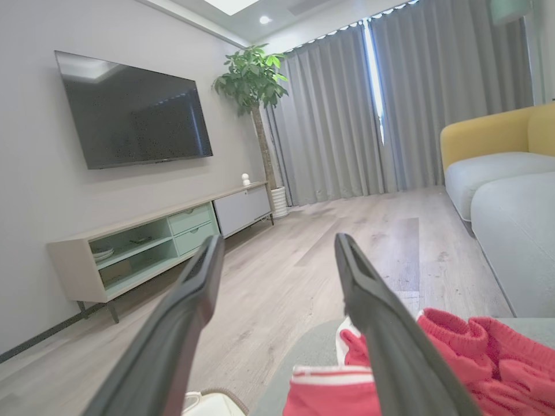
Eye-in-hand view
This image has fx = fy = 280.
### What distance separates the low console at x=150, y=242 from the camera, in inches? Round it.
74 inches

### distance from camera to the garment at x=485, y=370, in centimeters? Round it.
21 centimeters

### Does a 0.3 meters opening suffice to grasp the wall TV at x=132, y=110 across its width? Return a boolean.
false

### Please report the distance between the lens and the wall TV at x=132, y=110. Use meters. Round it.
2.04 meters

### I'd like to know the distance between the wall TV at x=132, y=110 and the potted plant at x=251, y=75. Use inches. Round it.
56 inches

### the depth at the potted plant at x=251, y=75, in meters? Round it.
2.97 meters

